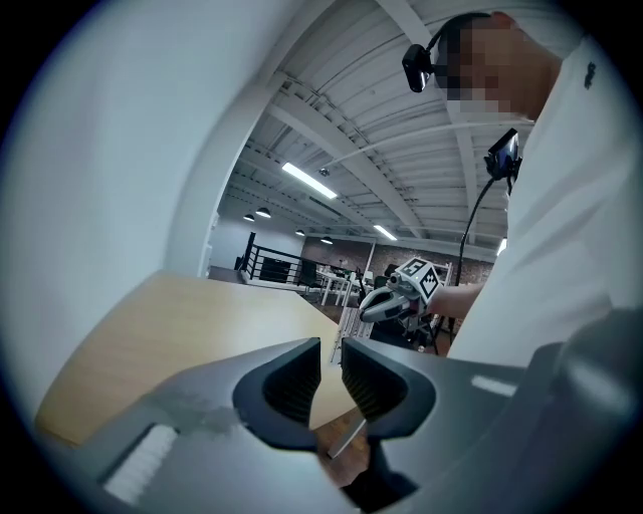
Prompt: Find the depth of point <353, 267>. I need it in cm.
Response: Roughly 446.4 centimeters from the viewpoint.

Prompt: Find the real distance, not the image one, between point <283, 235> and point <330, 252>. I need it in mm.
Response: That's roughly 1555 millimeters.

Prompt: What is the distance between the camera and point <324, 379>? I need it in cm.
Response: Approximately 38.4 centimeters.

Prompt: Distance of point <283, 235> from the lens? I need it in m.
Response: Approximately 4.660 meters.

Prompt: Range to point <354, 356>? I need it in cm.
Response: I'd estimate 8.6 centimeters.

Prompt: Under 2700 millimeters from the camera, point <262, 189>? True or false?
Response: false

